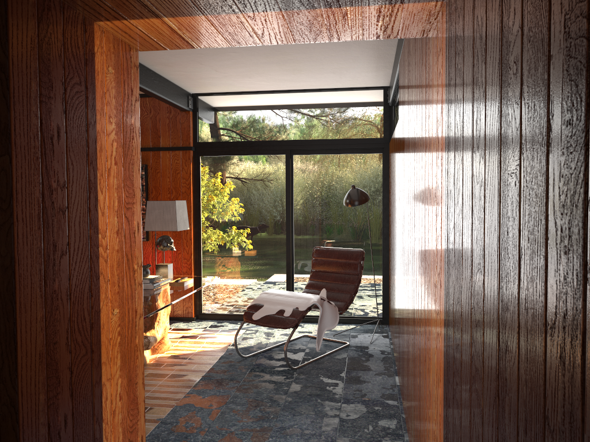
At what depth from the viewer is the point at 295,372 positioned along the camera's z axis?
13.3 feet

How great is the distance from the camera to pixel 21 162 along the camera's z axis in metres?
1.32

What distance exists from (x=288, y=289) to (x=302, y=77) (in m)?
2.29

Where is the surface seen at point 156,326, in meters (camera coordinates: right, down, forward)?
(-1.20, 0.91, 4.42)

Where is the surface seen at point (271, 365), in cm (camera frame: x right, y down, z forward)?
(-19, 119, 423)

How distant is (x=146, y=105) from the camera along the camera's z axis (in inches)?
228

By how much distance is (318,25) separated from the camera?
1709mm

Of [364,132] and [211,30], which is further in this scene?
[364,132]

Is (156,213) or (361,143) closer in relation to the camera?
(156,213)

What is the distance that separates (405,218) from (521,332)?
237 cm

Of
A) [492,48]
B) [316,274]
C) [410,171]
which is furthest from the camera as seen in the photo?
[316,274]

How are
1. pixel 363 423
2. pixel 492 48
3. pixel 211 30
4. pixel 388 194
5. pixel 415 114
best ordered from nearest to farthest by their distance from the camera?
1. pixel 492 48
2. pixel 211 30
3. pixel 415 114
4. pixel 363 423
5. pixel 388 194

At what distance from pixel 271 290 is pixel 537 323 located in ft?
13.1

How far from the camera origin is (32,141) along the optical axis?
4.47 ft

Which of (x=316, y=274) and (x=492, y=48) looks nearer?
(x=492, y=48)

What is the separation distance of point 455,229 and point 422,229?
2.76 feet

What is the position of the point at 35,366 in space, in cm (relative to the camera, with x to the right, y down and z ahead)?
(-70, 39, 137)

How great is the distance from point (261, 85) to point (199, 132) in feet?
3.06

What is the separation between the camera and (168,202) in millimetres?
4612

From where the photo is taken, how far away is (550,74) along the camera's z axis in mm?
648

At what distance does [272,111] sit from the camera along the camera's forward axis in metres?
5.66

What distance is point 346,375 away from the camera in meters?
3.97

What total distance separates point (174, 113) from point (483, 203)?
516cm
